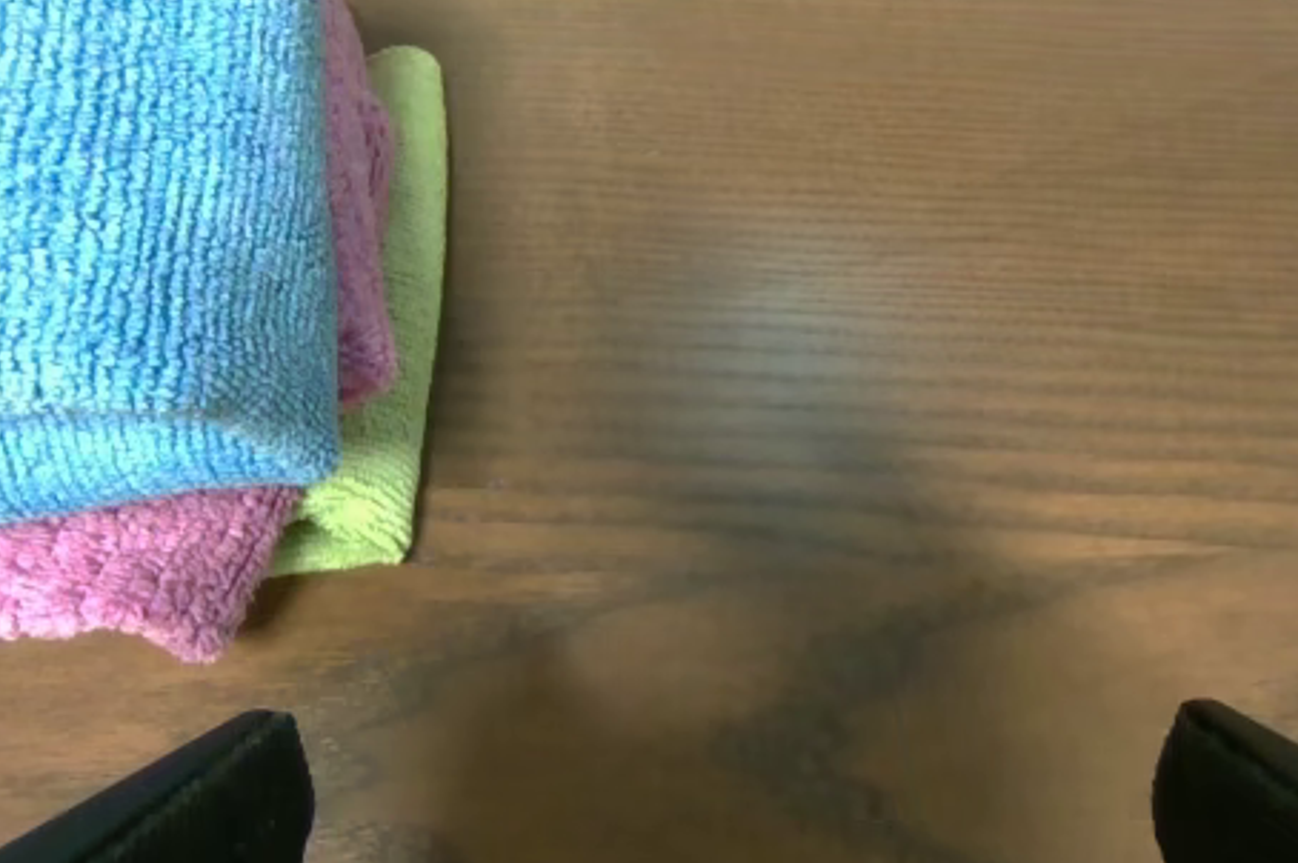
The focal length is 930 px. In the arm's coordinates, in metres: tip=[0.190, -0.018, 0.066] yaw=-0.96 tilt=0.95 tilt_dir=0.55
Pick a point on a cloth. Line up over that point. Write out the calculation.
Cloth: at (64, 281)
Spot straight below the gripper: (670, 822)
Error right in the image ≈ -0.074 m
Error up in the image ≈ 0.047 m
Image right, in the arm's axes = (cos(yaw), sin(yaw)) = (cos(-0.96), sin(-0.96)) = (0.574, -0.819)
Image up, in the arm's axes = (-sin(yaw), cos(yaw)) = (0.819, 0.574)
Move = error right * image right + error up * image up = -0.074 * (0.574, -0.819) + 0.047 * (0.819, 0.574) = (-0.004, 0.088) m
Goal = tip + move = (0.190, -0.018) + (-0.004, 0.088) = (0.186, 0.070) m
Length of the move = sqrt((-0.004)^2 + 0.088^2) = 0.088 m
Lined up already (within 0.02 m)? 0.088 >= 0.02, so no
